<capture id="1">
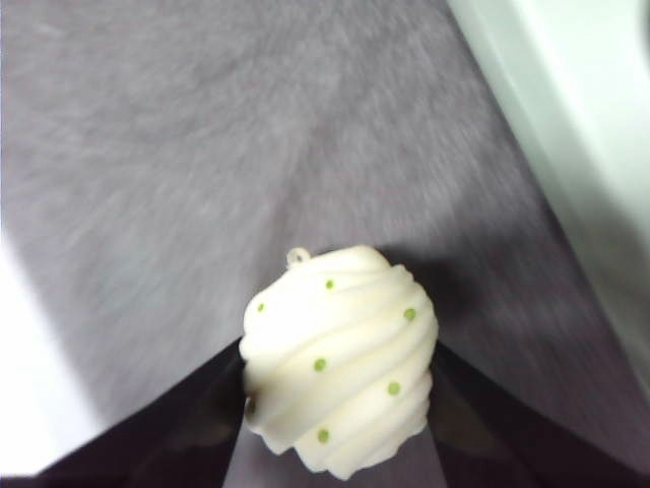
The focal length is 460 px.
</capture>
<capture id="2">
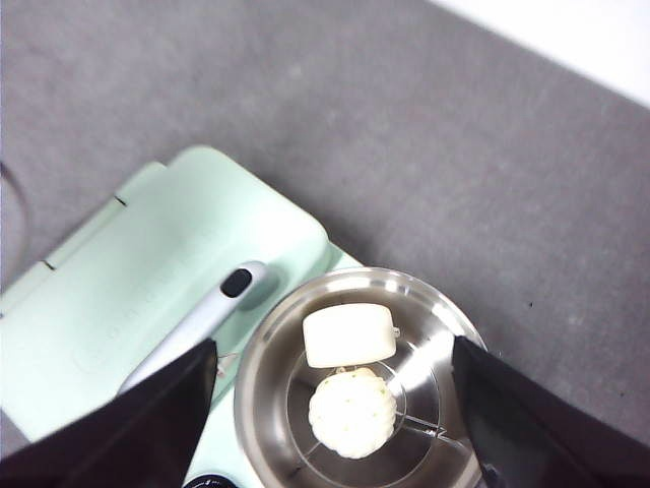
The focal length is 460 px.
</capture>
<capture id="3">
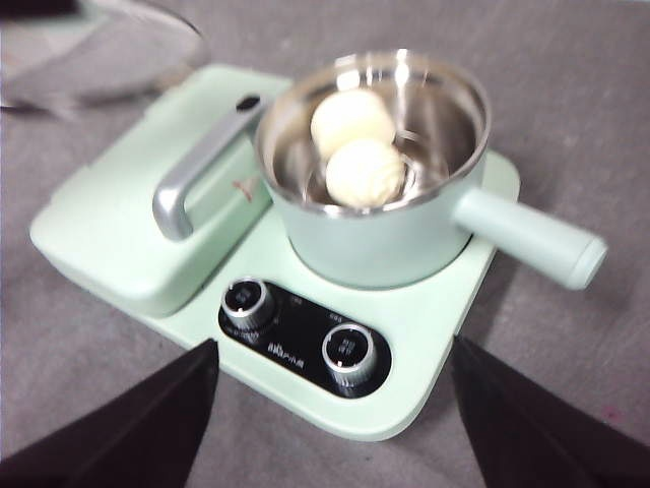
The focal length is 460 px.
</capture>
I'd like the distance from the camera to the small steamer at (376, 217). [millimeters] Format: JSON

{"result_mm": 265}

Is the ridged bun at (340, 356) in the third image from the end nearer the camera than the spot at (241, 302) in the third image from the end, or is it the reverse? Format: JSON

{"result": "ridged bun at (340, 356) in the third image from the end"}

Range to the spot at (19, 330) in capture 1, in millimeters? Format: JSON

{"result_mm": 143}

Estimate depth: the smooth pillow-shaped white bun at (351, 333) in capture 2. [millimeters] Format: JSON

{"result_mm": 298}

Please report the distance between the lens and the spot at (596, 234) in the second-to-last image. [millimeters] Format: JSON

{"result_mm": 468}

